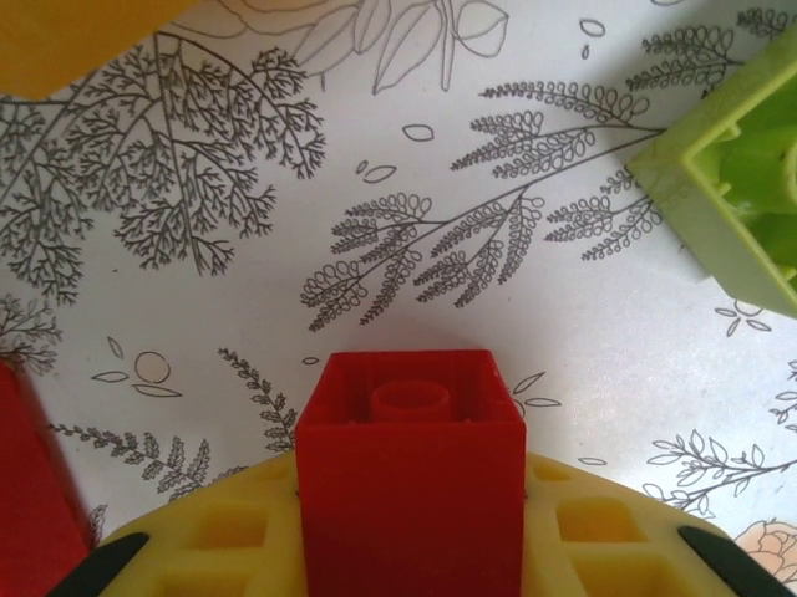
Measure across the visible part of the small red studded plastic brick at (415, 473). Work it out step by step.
Actual span ~ 3.0 cm
Endpoints: (298, 473), (526, 473)
Apparent span = 526 - 298 = 228 px
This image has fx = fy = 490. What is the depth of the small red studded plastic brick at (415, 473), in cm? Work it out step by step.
Distance = focal length * actual span / apparent span = 490 * 3.0 / 228 = 6.4 cm
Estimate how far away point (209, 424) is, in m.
0.103
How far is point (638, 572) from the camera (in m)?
0.057
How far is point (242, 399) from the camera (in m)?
0.101
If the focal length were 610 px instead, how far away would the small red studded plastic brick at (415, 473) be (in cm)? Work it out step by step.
Distance = focal length * actual span / apparent span = 610 * 3.0 / 228 = 8.0 cm
